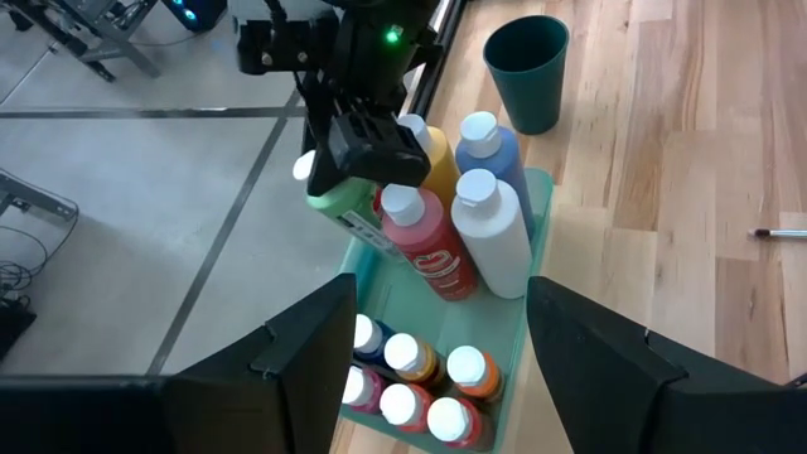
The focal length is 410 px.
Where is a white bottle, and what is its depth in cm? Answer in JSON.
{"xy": [486, 208], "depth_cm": 27.2}
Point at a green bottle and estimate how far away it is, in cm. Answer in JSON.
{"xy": [348, 203], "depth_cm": 31.7}
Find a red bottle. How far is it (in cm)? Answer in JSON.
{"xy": [416, 222], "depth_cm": 29.6}
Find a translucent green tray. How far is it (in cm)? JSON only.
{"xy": [481, 322], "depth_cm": 39.2}
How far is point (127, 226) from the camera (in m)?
2.147
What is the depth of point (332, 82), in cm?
24.8
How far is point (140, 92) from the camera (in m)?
2.856
